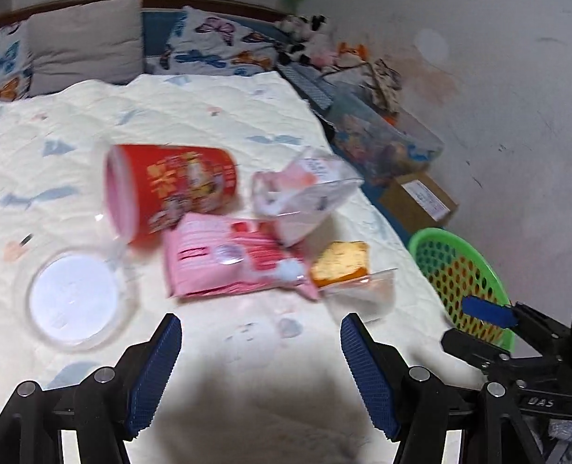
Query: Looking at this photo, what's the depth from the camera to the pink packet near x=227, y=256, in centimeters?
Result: About 20 centimeters.
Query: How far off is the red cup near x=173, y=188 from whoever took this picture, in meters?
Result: The red cup near x=173, y=188 sits about 0.19 meters away.
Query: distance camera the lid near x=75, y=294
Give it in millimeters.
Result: It's 168 millimeters away.
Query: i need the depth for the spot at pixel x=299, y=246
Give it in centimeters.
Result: About 25 centimeters.
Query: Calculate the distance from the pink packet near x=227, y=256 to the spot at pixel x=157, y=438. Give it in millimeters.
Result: Looks like 133 millimeters.
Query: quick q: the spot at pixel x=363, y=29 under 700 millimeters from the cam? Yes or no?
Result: no
